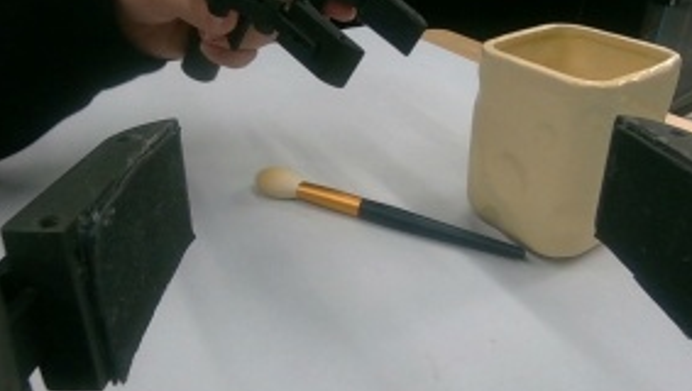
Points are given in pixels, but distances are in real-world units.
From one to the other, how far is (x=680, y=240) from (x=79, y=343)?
0.085 metres

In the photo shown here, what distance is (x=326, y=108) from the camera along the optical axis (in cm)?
48.7

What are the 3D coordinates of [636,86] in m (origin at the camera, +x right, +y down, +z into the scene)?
(0.138, -0.051, 0.245)

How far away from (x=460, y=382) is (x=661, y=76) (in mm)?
175

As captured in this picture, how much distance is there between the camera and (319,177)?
1.273ft

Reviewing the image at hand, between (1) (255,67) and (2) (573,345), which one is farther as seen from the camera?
(1) (255,67)

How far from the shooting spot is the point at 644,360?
0.800ft

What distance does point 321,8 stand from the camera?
0.320m

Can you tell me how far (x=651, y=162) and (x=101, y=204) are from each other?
80 mm

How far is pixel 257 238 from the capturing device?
330 mm

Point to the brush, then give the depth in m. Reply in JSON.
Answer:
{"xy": [390, 213], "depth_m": 0.330}

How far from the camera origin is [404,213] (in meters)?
0.329

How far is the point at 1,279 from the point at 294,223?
271 millimetres

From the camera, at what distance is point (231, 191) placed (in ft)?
1.229

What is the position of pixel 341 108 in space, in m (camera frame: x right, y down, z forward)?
(-0.004, -0.080, 0.487)

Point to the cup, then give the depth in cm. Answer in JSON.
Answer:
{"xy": [561, 133], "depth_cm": 25.6}

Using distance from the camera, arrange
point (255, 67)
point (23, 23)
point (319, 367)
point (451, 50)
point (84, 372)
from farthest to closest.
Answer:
1. point (451, 50)
2. point (255, 67)
3. point (23, 23)
4. point (319, 367)
5. point (84, 372)

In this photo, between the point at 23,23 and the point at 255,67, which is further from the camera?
the point at 255,67

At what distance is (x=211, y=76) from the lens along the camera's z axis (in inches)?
13.65
